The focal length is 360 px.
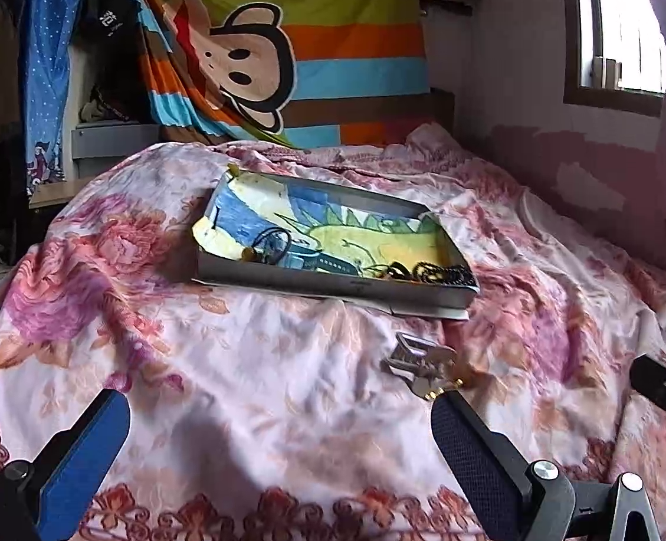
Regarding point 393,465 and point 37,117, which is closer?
point 393,465

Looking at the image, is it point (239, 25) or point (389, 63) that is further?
point (389, 63)

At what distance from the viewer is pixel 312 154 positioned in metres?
1.473

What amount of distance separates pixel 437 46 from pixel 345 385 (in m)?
2.115

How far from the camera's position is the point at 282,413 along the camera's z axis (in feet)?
0.798

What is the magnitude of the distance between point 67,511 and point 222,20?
1.777 meters

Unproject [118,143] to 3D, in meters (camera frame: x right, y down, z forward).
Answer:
(-0.813, -0.512, 1.178)

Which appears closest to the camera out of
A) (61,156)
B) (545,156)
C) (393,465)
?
(393,465)

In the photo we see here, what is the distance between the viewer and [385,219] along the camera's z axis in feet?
1.957

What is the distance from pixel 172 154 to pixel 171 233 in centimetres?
38.0

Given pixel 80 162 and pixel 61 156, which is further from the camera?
pixel 80 162

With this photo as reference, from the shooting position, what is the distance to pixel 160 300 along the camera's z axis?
314 mm

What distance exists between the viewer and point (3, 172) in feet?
2.431

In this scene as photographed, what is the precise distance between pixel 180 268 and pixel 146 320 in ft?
0.416

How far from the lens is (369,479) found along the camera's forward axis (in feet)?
0.545

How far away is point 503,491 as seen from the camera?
0.063 metres

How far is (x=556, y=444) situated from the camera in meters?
0.236

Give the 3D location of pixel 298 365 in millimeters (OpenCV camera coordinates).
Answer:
(-27, 77, 289)

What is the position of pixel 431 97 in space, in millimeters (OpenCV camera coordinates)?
(553, -927, 1754)

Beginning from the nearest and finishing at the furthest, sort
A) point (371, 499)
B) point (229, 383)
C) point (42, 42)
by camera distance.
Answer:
point (371, 499)
point (229, 383)
point (42, 42)

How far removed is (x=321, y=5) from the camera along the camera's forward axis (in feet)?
4.701

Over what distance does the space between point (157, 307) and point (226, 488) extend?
189 mm

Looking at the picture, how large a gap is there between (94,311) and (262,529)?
239mm
